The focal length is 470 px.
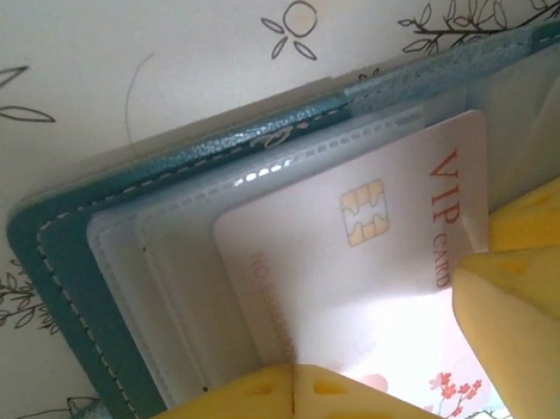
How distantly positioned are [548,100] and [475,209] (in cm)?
3.1

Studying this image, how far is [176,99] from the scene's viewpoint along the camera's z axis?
7.3 cm

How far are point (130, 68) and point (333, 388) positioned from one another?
0.061m

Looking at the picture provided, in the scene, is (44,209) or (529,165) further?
(529,165)

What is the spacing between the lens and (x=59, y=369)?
0.082 metres

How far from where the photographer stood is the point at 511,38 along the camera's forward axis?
0.093 meters

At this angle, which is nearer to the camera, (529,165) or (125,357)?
(125,357)

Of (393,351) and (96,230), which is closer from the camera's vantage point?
(96,230)

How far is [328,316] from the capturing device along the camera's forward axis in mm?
89

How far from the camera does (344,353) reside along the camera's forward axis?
0.310 feet

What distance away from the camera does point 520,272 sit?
7.7 cm

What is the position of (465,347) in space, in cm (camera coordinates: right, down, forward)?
(4.5, 3.4, 11.2)

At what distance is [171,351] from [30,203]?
3.3cm

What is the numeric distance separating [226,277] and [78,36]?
0.042m

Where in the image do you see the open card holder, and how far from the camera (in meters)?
[54, 275], 0.073 meters

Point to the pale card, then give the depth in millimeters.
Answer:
(375, 251), 88 millimeters

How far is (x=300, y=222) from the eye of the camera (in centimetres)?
8.0

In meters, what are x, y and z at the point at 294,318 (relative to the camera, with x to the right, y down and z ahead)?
(0.003, 0.020, 0.086)

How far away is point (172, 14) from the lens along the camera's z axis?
0.068 meters
